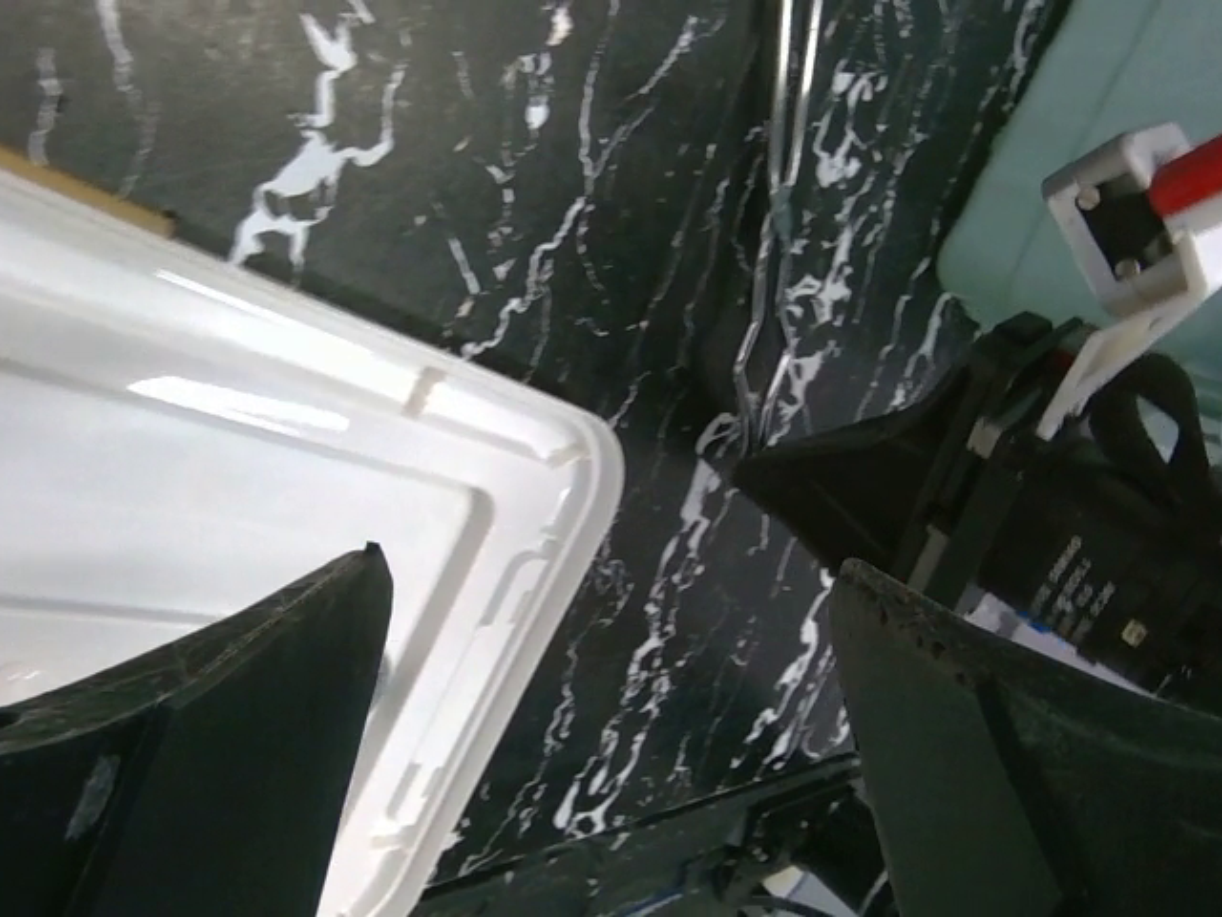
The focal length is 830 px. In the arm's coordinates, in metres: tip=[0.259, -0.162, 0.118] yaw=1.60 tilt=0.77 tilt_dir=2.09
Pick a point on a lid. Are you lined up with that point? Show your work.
Lid: pixel (126, 430)
Where the gripper would land, going straight down: (369, 393)
Gap right in the image: about -0.055 m
Gap up in the image: about 0.006 m (measured parallel to the ground, though from here the point appears below the landing spot)
Image right, in the arm's axes = (cos(yaw), sin(yaw)) = (cos(1.60), sin(1.60)) = (-0.029, 1.000)
Image up, in the arm's axes = (-sin(yaw), cos(yaw)) = (-1.000, -0.029)
Move = gap right * image right + gap up * image up = -0.055 * (-0.029, 1.000) + 0.006 * (-1.000, -0.029) = (-0.004, -0.055) m
Goal = tip + move = (0.259, -0.162) + (-0.004, -0.055) = (0.255, -0.217) m
Length of the move = sqrt((-0.004)^2 + (-0.055)^2) = 0.055 m
Lined up (within 0.02 m)? 0.055 >= 0.02, so no
